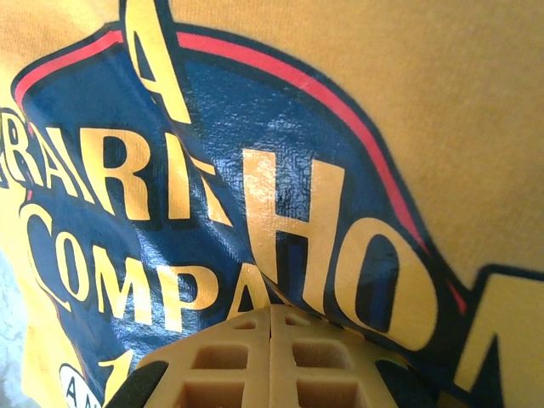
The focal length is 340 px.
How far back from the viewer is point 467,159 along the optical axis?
47 mm

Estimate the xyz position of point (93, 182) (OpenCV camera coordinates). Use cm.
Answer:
(-4.8, -0.5, 9.1)

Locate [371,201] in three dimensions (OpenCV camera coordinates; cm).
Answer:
(1.7, 0.0, 5.5)

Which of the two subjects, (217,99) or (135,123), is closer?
(217,99)

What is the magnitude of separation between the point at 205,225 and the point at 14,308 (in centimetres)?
22.0

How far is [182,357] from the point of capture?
0.207 ft

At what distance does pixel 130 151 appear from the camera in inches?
3.33

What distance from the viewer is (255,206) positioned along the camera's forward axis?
0.218ft

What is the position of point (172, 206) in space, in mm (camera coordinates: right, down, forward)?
(-25, 1, 85)

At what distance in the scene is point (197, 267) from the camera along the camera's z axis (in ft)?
0.283

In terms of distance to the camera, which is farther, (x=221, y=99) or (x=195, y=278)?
(x=195, y=278)

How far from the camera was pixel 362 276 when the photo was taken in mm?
61

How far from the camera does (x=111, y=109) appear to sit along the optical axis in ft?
0.280

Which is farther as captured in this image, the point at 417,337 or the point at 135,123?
the point at 135,123

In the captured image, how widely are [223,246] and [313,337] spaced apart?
0.104ft

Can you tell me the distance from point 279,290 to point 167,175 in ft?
0.127

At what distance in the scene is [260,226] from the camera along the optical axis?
0.068 metres

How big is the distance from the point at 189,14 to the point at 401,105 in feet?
0.135

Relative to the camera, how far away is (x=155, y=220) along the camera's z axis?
0.087 meters

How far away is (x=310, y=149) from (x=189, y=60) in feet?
0.098
